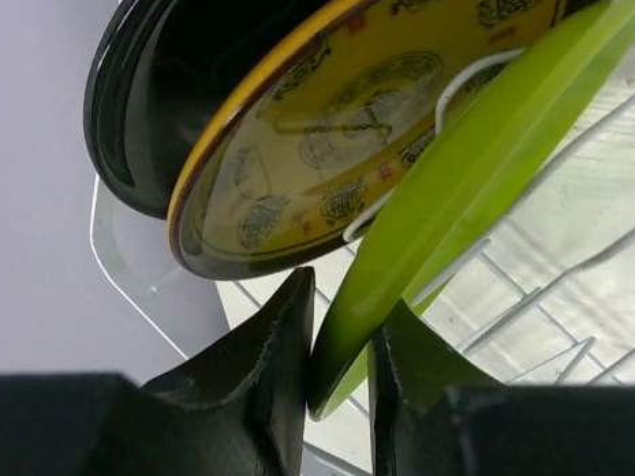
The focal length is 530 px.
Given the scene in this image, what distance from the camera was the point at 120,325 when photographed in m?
0.436

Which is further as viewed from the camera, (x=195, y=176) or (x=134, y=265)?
(x=134, y=265)

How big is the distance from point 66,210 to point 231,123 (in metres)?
0.315

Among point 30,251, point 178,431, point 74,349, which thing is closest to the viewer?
point 178,431

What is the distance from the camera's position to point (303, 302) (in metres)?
0.116

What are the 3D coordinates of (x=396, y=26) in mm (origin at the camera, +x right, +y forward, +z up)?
(20, 129, 53)

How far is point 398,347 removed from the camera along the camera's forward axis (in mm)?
87

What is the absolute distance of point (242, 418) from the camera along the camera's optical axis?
5.0cm

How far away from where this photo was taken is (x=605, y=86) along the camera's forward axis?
0.185 meters

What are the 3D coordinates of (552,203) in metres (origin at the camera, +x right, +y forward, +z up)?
(0.102, 0.223, 0.015)

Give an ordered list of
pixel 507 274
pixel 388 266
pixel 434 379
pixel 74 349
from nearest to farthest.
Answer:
1. pixel 434 379
2. pixel 388 266
3. pixel 507 274
4. pixel 74 349

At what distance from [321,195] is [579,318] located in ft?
0.468

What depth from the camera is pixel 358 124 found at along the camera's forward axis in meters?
0.170

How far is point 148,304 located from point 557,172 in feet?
1.119

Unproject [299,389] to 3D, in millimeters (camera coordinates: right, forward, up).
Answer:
(-3, 94, -26)

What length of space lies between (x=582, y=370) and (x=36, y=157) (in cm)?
35.2

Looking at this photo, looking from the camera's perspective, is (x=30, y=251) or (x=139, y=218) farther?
(x=139, y=218)

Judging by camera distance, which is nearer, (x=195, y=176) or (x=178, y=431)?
(x=178, y=431)

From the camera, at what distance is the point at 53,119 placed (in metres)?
0.363

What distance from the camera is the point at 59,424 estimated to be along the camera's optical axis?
3.4 centimetres

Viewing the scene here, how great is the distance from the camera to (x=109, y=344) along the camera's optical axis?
0.432 meters

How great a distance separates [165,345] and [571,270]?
0.354 metres

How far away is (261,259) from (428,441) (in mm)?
161
